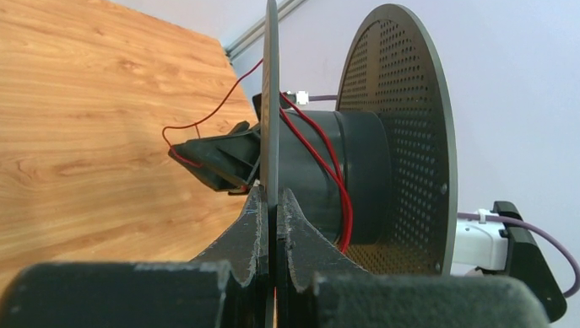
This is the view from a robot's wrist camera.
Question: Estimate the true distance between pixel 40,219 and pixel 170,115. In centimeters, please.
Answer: 31.3 centimeters

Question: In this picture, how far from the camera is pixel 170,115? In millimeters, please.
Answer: 661 millimeters

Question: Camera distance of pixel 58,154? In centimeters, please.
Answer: 44.5 centimeters

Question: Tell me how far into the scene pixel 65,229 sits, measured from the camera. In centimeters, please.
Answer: 40.9 centimeters

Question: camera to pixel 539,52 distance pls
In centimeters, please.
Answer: 73.5 centimeters

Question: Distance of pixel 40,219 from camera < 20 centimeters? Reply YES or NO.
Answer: NO

